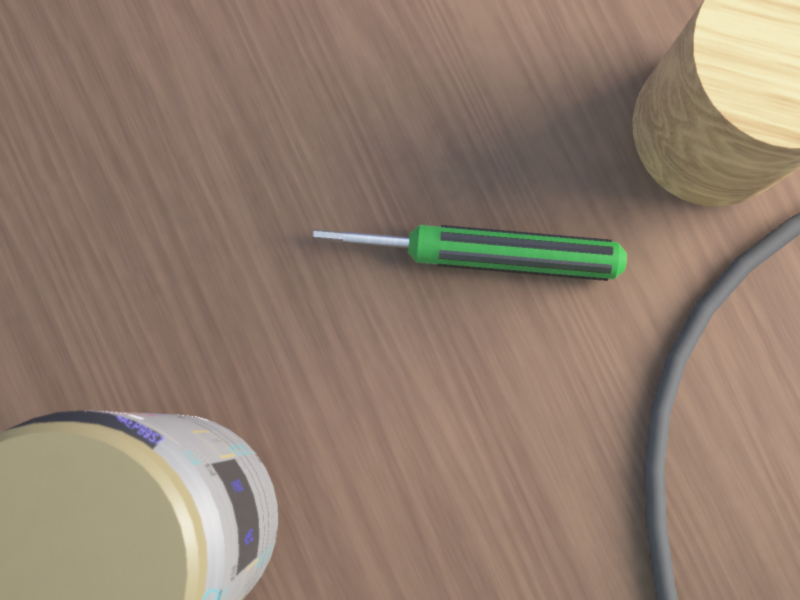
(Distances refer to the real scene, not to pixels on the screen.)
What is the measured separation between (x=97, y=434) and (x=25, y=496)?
0.063ft

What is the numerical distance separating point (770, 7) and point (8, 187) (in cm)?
24.6

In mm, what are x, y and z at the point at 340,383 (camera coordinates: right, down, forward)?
(-20, 27, 374)

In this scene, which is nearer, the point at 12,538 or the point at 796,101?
the point at 12,538

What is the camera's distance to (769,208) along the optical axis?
1.247 ft

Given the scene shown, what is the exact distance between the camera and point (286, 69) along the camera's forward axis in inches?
15.17

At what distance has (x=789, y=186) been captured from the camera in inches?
14.99

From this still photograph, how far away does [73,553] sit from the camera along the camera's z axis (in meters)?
0.234

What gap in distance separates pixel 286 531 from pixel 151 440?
12.4 cm

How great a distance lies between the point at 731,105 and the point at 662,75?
1.72 inches

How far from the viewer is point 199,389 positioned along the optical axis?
14.71 inches

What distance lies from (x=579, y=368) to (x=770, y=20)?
0.415ft

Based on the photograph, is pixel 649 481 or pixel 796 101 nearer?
pixel 796 101

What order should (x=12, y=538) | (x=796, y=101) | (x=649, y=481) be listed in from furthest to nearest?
(x=649, y=481)
(x=796, y=101)
(x=12, y=538)

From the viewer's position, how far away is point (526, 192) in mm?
381

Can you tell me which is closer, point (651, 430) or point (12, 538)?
point (12, 538)

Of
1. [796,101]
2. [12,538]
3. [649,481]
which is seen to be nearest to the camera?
[12,538]

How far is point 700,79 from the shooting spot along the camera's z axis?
30.2cm

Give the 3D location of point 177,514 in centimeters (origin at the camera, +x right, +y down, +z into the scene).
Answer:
(-4.6, 4.4, 23.5)

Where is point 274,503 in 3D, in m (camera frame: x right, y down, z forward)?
(-0.039, 0.064, 0.357)

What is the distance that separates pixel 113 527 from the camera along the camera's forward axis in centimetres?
23.5

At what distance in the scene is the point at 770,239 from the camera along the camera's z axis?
0.373m

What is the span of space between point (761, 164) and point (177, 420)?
0.178 m
